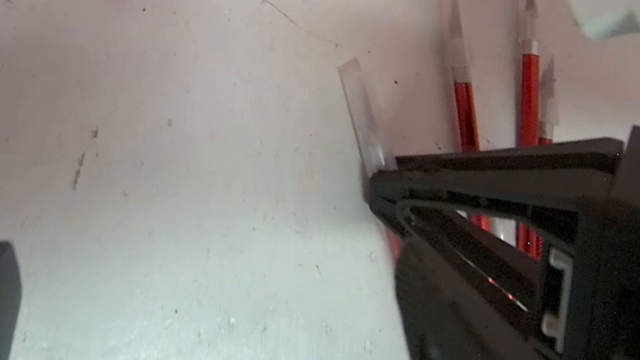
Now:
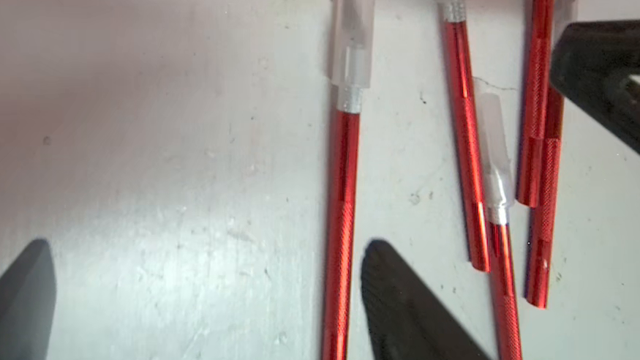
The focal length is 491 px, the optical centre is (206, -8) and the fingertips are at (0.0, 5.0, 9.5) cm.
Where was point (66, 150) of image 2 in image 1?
[182, 133]
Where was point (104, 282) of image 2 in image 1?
[199, 246]
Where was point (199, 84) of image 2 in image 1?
[274, 100]
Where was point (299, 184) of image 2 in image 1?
[344, 195]
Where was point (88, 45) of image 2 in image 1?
[201, 57]
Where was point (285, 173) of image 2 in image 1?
[333, 184]
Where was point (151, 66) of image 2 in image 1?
[242, 80]
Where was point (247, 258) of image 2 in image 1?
[304, 251]
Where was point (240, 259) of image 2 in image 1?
[298, 251]
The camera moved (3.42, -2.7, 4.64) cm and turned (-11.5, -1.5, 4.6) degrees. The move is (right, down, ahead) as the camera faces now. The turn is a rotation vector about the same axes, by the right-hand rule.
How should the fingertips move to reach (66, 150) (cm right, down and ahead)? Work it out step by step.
In image 1: (182, 133)
Lens distortion: small
Without the rotation = (182, 133) rotated by (11.5, 1.5, -4.6) degrees = (203, 32)
Shift in x = 203 - 66 = 137 px
Pixels from centre = 203 - 206 = -3 px
Depth = (focal length × move right - pixels from centre × move ahead) / shift = (491 × 3.42 - (-3) × 4.64) / 137 = (1679.22 - (-13.92)) / 137 = 1693.14 / 137 = 12.4 cm
Right of the camera ≈ -3.5 cm
Down from the camera ≈ 3.7 cm
Offset = (right, down, depth) - fingertips = (-3.5, 3.7, 12.4) - (0.0, 5.0, 9.5) = (-3.5, -1.3, 2.9) cm
Is that point where the fingertips would close? no
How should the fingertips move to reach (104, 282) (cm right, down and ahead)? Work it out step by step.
In image 1: (199, 246)
Lens distortion: small
Without the rotation = (199, 246) rotated by (11.5, 1.5, -4.6) degrees = (227, 131)
Shift in y = 131 - 282 = -151 px
Pixels from centre = 131 - (-8) = 139 px
Depth = (focal length × move down - pixels from centre × move ahead) / shift = (491 × (-2.7) - 139 × 4.64) / (-151) = (-1325.7 - 644.96) / (-151) = -1970.66 / (-151) = 13.1 cm
Right of the camera ≈ -2.7 cm
Down from the camera ≈ 7.2 cm
Offset = (right, down, depth) - fingertips = (-2.7, 7.2, 13.1) - (0.0, 5.0, 9.5) = (-2.7, 2.2, 3.6) cm
Is that point where the fingertips would close? no
